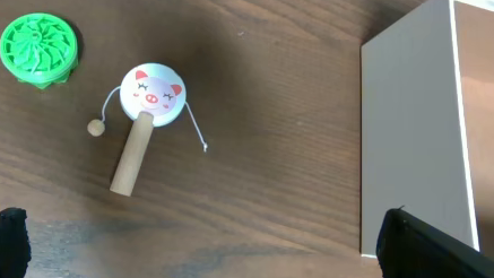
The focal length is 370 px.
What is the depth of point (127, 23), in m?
0.303
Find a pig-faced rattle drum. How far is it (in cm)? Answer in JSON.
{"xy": [152, 88], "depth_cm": 27.8}
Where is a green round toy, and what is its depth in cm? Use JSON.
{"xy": [39, 41], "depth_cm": 25.2}
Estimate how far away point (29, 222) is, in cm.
24.3
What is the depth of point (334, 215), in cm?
29.0
